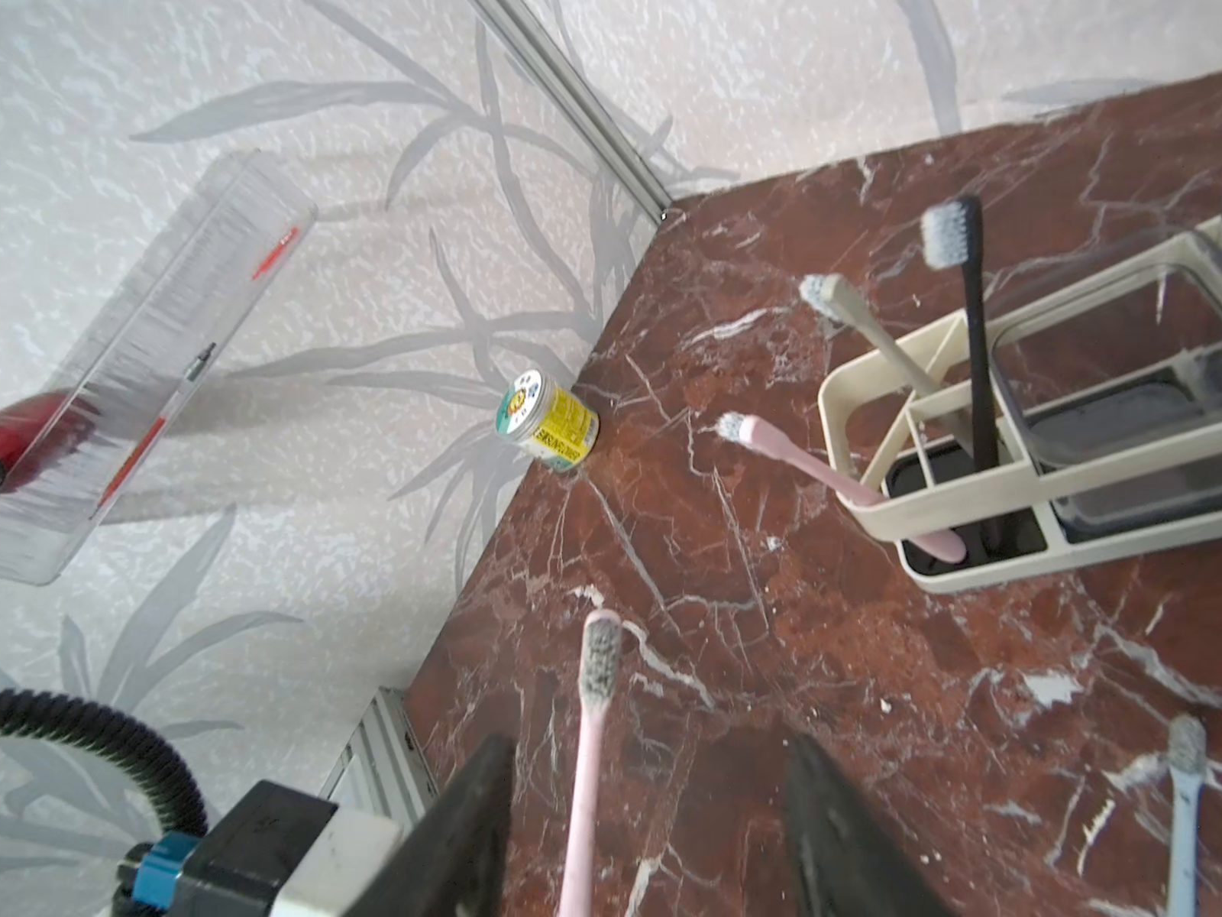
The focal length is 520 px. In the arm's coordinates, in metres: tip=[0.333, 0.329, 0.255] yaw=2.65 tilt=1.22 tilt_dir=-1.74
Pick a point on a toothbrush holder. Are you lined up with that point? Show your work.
Toothbrush holder: pixel (998, 571)
Going straight down, the gripper lands at: (977, 828)
Error right in the picture ≈ 0.048 m
Error up in the picture ≈ 0.103 m
Picture right, in the arm's axes = (cos(yaw), sin(yaw)) = (cos(2.65), sin(2.65)) = (-0.882, 0.472)
Picture up, in the arm's axes = (-sin(yaw), cos(yaw)) = (-0.472, -0.882)
Move = error right × picture right + error up × picture up = 0.048 × (-0.882, 0.472) + 0.103 × (-0.472, -0.882) = (-0.091, -0.068) m
Target = tip + move = (0.333, 0.329) + (-0.091, -0.068) = (0.242, 0.261) m
Distance to move = √((-0.091)² + (-0.068)²) = 0.114 m
Lined up (within 0.02 m)? 0.114 ≥ 0.02, so no
